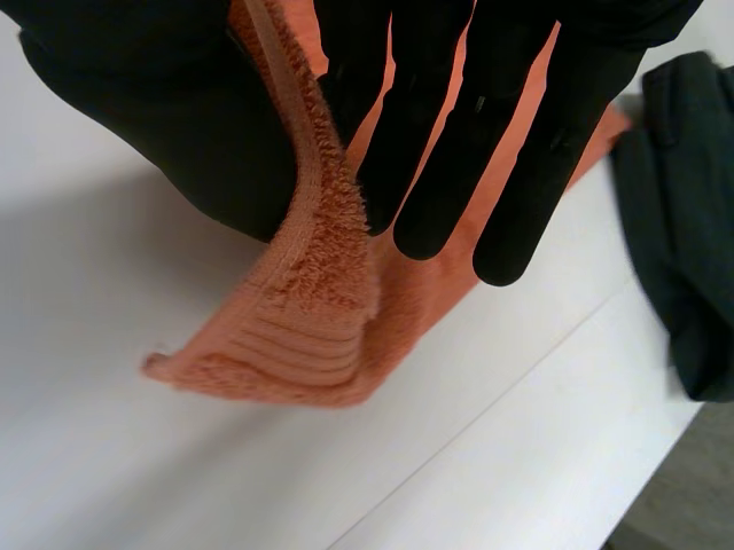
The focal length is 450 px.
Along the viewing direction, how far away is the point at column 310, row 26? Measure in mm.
I'd estimate 221 mm.
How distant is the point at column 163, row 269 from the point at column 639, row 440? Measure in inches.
12.9 in or so.
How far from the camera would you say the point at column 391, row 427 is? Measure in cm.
It's 22.6 cm away.
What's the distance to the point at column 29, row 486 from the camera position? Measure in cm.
The point at column 29, row 486 sits about 16.2 cm away.
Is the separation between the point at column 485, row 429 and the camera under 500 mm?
Yes
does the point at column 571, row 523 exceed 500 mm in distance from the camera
No
